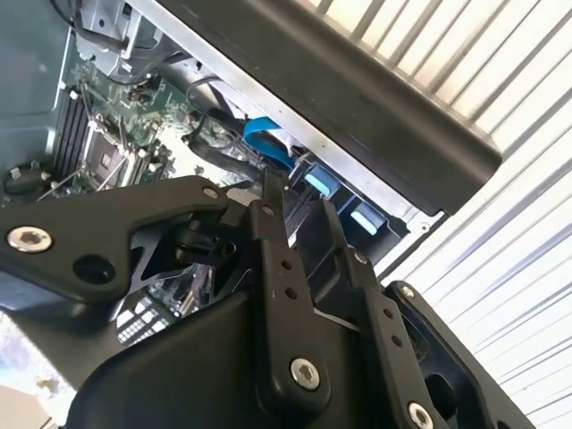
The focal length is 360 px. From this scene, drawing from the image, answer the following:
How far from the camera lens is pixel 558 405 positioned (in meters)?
0.341

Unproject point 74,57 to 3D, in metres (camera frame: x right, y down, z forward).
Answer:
(-0.253, -0.188, 0.422)

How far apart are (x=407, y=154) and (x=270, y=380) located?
0.125 meters

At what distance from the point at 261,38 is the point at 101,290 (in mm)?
143

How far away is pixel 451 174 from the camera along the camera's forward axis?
0.154 m

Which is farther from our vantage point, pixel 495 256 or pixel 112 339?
pixel 495 256

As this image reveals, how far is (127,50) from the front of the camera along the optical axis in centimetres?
21.1

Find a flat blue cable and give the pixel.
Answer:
(253, 132)

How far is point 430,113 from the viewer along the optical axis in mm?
155

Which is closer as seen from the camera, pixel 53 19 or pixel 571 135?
pixel 571 135

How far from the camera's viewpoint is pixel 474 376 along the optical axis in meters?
0.088

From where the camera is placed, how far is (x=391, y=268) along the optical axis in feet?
0.595

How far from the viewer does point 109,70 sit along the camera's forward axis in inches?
11.86

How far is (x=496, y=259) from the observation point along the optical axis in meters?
0.323

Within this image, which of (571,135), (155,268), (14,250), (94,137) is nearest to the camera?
(14,250)

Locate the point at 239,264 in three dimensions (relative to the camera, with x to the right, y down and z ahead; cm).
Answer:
(-1.4, 1.6, 10.8)

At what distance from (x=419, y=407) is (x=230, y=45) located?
170 mm

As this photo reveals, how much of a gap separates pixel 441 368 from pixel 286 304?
0.050 meters
